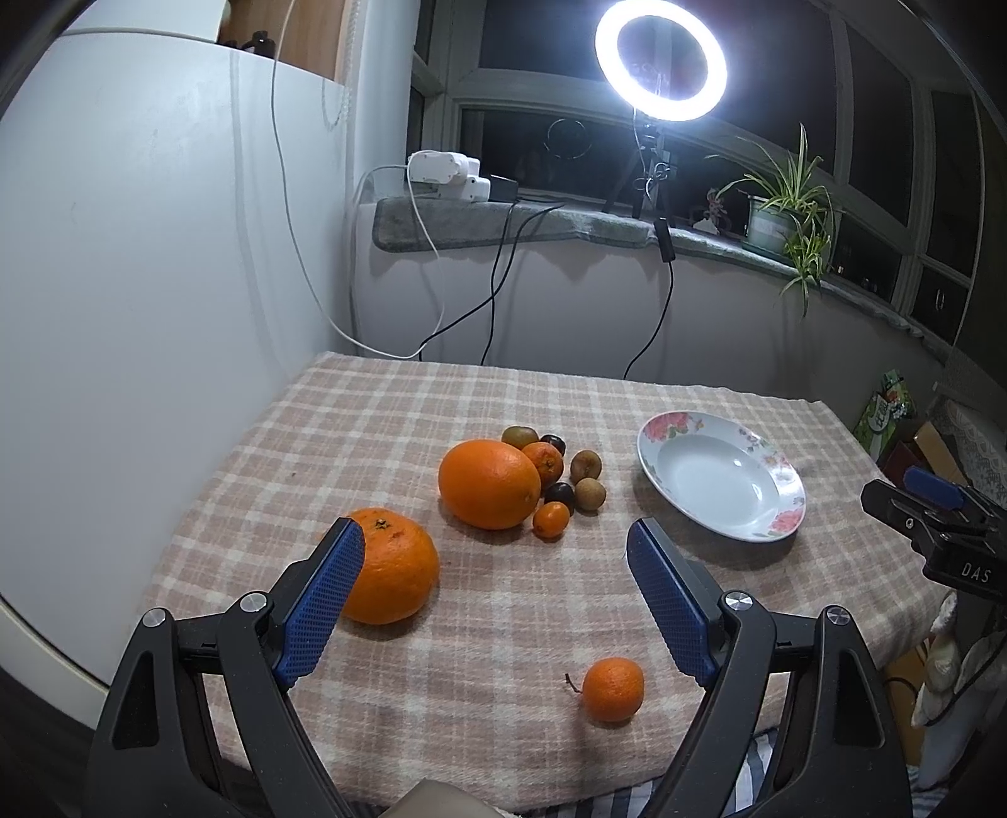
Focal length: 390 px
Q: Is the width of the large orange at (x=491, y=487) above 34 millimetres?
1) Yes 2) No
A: 1) Yes
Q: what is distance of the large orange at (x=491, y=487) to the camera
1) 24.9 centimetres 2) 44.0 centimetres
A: 1) 24.9 centimetres
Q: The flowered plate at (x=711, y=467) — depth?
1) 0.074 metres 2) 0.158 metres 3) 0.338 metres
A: 3) 0.338 metres
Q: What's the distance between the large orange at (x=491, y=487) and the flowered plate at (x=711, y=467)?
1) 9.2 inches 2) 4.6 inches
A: 1) 9.2 inches
